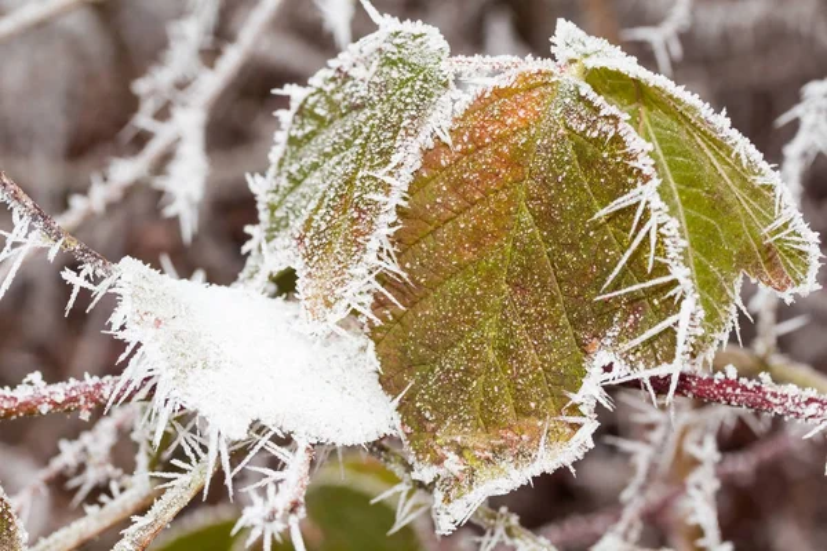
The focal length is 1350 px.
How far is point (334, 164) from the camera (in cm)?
17.1
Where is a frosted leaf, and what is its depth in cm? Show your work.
Location: (525, 289)
Endpoints: (455, 525), (579, 83)
Size in the image = √((579 − 455)² + (525 − 83)²) = 459 px
Physical size ≈ 5.5 cm
Depth = focal length × physical size / size in the image = 1350 × 5.5 / 459 = 16.2 cm
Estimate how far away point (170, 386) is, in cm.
15.9
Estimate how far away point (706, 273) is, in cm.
16.1
